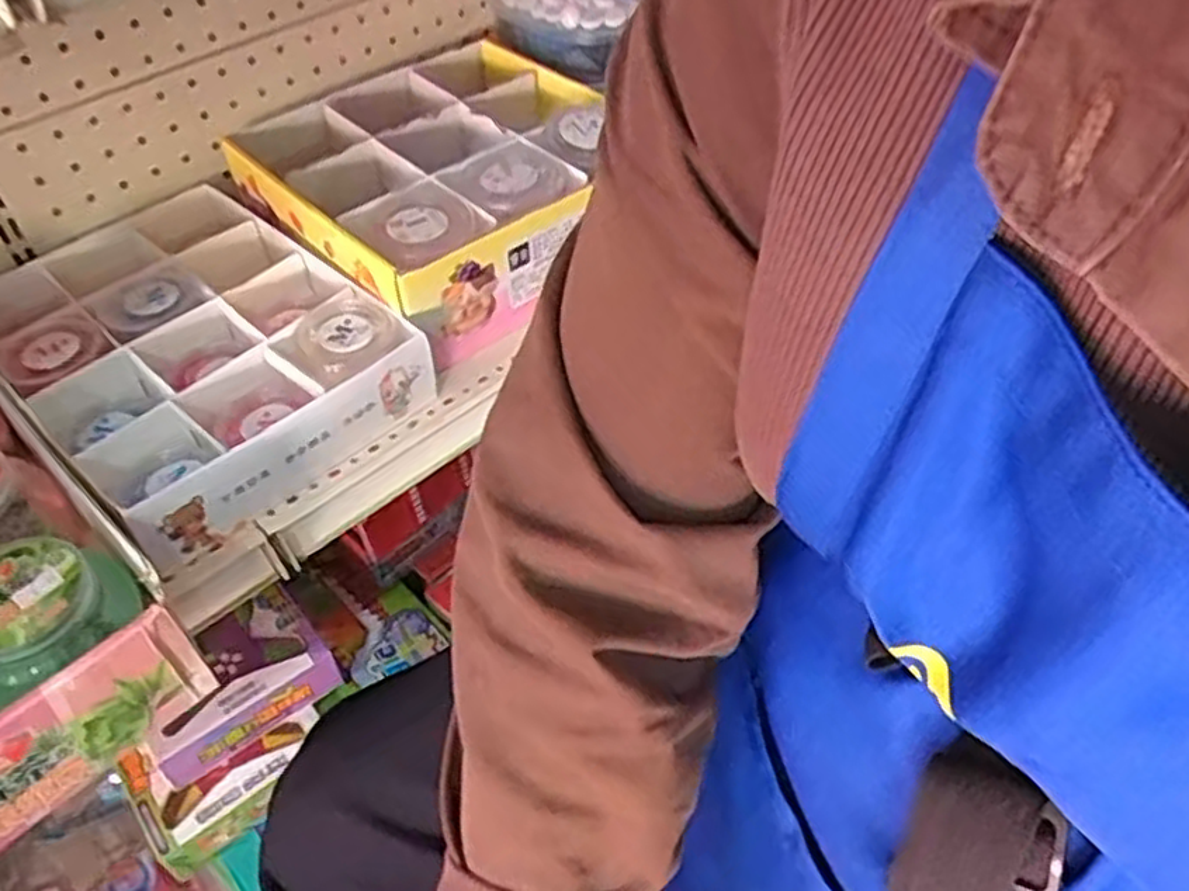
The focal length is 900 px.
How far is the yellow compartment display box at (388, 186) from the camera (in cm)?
69.5
